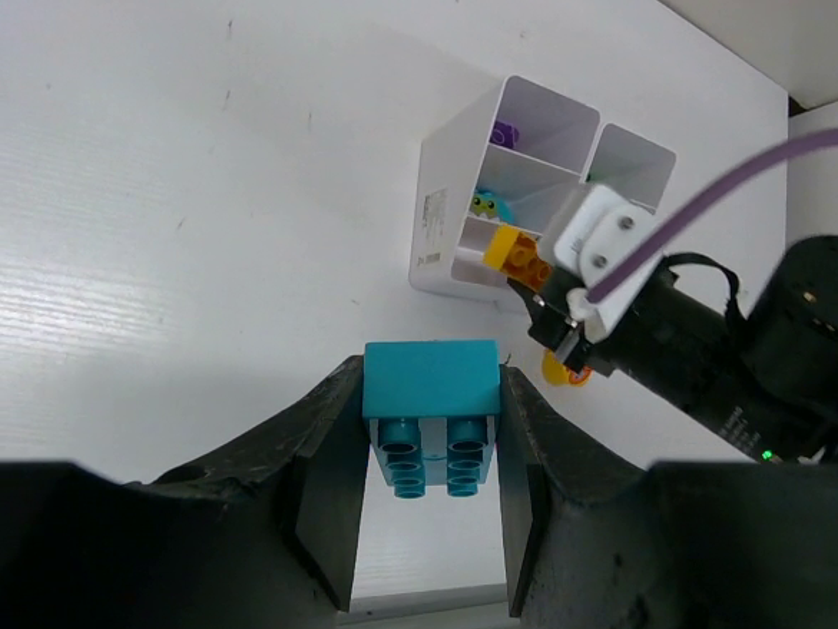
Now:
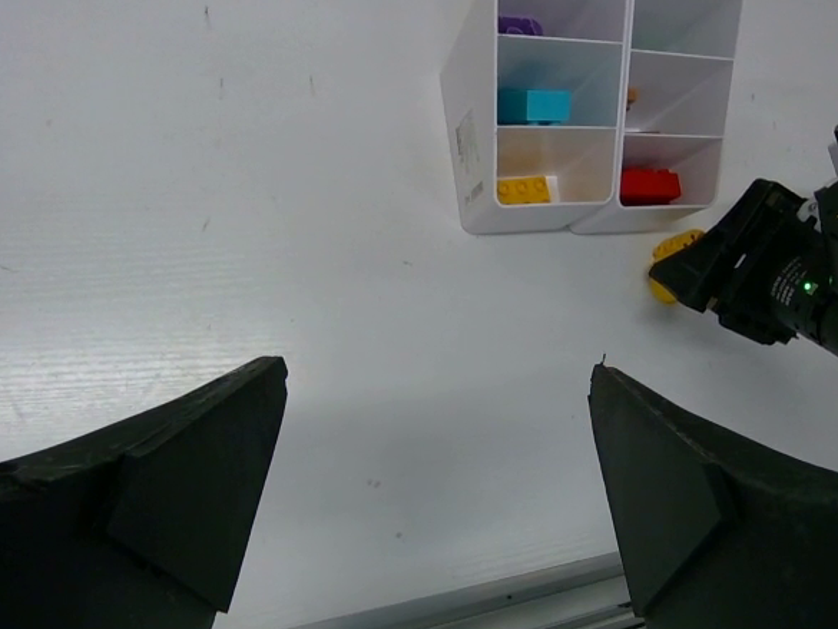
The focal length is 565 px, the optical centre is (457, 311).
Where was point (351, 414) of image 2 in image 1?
hidden
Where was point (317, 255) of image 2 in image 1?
[277, 276]
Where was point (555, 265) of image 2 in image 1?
[476, 331]
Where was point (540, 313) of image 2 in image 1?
hidden
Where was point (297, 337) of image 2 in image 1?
[241, 347]
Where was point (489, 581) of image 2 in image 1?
[358, 596]
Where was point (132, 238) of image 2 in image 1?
[106, 219]
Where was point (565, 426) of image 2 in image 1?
hidden
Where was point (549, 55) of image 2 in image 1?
[522, 166]
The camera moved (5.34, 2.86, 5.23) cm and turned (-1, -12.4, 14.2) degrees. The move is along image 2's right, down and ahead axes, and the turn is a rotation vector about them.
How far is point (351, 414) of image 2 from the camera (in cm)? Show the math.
In image 1: hidden, so can't triangulate
Estimated depth ≈ 39.5 cm
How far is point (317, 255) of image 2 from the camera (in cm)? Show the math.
In image 1: (277, 276)
Lens distortion: small
Corrected for the turn = (277, 276) rotated by (1, 12.4, -14.2) degrees = (400, 297)
Shift in x = 400 − 317 = 83 px
Pixels from centre = 400 − 457 = -57 px
Depth = (focal length × move right − pixels from centre × move ahead) ÷ shift = (565 × 5.34 − (-57) × 5.23) ÷ 83 = (3017.1 − (-298.11)) ÷ 83 = 3315.21 ÷ 83 = 39.9 cm
